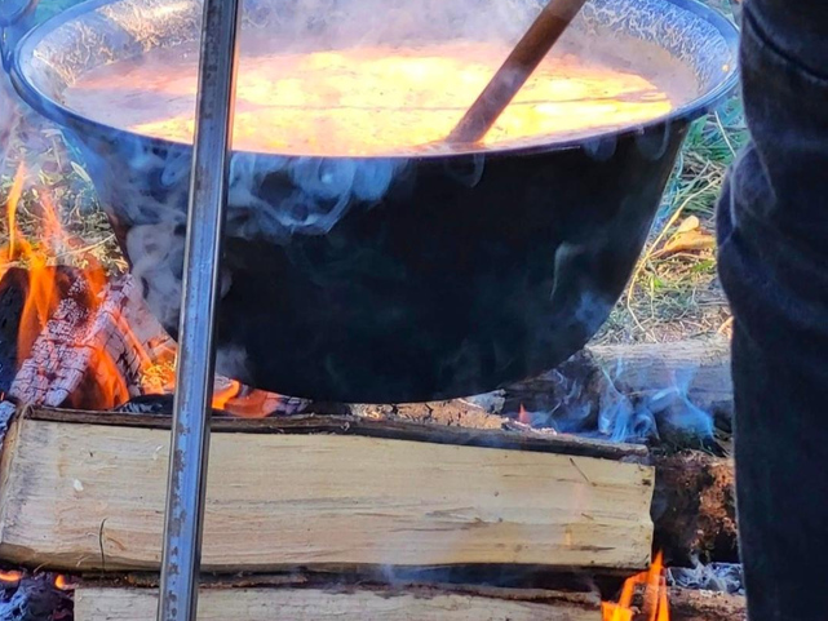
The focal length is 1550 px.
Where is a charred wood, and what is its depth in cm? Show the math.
Position in the image: (695, 509)
Endpoints: (689, 451), (702, 560)
Size in the image = √((702 − 689)² + (560 − 451)²) = 110 px
Real size ≈ 7.4 cm
Distance from the camera = focal length × real size / size in the image = 1550 × 7.4 / 110 = 104.3 cm
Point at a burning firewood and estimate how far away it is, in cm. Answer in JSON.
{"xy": [318, 493], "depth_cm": 99.0}
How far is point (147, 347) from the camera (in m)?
1.213
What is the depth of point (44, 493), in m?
0.983
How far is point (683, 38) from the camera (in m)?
1.030
